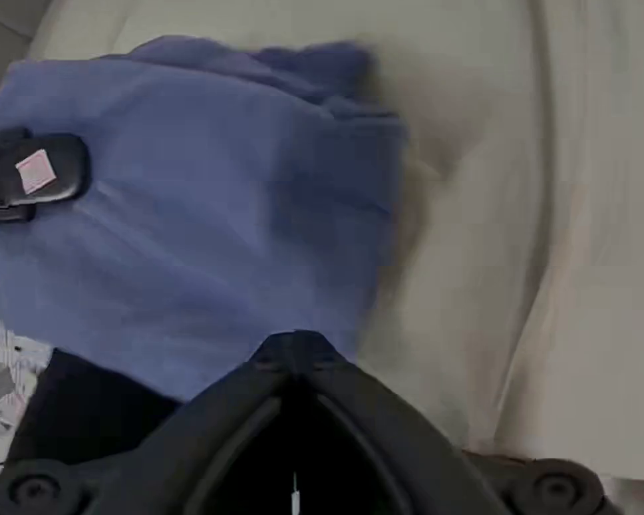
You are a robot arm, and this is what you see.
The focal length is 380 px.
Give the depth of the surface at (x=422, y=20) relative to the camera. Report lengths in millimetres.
About 189 mm.
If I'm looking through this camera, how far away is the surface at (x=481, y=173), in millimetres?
It's 177 mm away.
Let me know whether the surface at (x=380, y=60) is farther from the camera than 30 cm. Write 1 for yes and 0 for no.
0
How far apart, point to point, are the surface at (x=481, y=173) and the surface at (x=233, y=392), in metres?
About 0.155 m.
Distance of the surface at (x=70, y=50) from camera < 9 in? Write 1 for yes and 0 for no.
0
